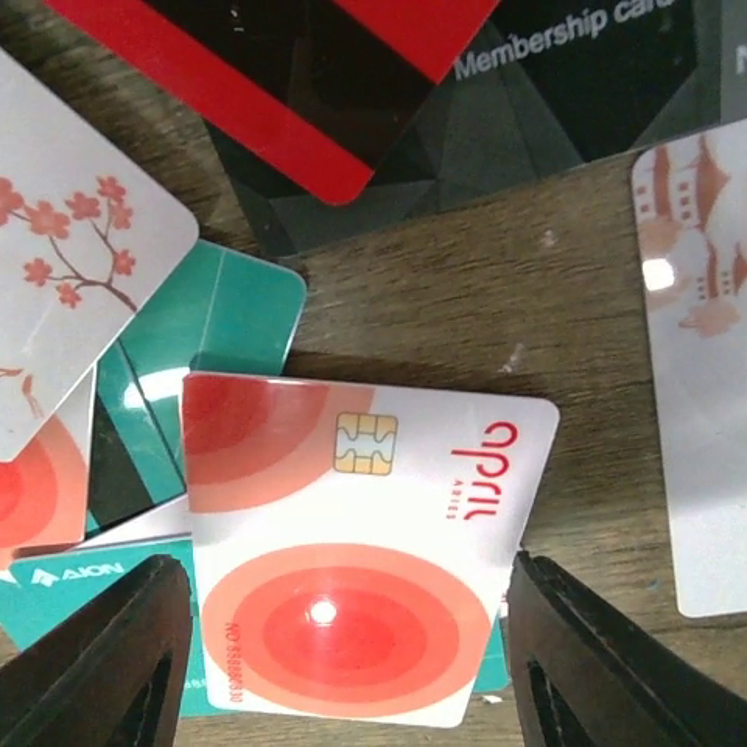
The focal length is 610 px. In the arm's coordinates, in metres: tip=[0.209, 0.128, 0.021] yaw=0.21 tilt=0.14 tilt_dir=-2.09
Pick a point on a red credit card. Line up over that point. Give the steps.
Red credit card: pixel (316, 84)
Where the gripper would land: (353, 555)
Error right in the image ≈ -0.004 m
Error up in the image ≈ 0.072 m
Image right, in the arm's axes = (cos(yaw), sin(yaw)) = (cos(0.21), sin(0.21)) = (0.978, 0.208)
Image up, in the arm's axes = (-sin(yaw), cos(yaw)) = (-0.208, 0.978)
Move = error right × image right + error up × image up = -0.004 × (0.978, 0.208) + 0.072 × (-0.208, 0.978) = (-0.019, 0.070) m
Target = tip + move = (0.209, 0.128) + (-0.019, 0.070) = (0.190, 0.198) m
Distance to move = √((-0.019)² + 0.070²) = 0.073 m
Lined up before moving (within 0.02 m)? 0.073 ≥ 0.02, so no
